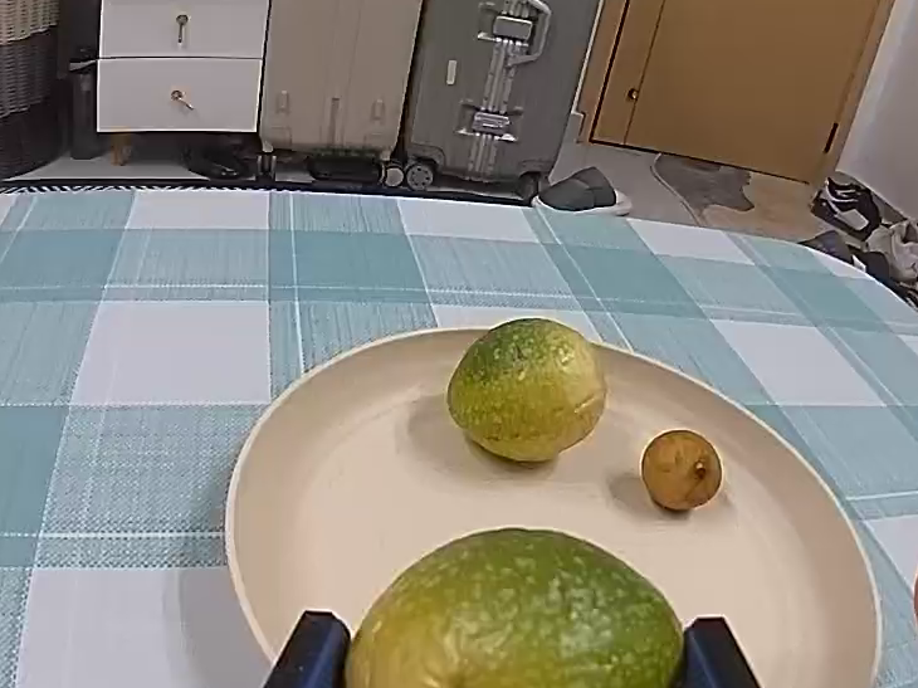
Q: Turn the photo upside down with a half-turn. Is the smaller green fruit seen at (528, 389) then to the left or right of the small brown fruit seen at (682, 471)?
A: Right
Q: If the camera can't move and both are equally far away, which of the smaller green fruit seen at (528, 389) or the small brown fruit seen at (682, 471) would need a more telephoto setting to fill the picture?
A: The small brown fruit
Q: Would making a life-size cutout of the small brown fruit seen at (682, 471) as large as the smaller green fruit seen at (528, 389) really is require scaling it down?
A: No
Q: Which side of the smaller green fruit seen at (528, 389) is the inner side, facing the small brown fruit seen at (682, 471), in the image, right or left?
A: Right
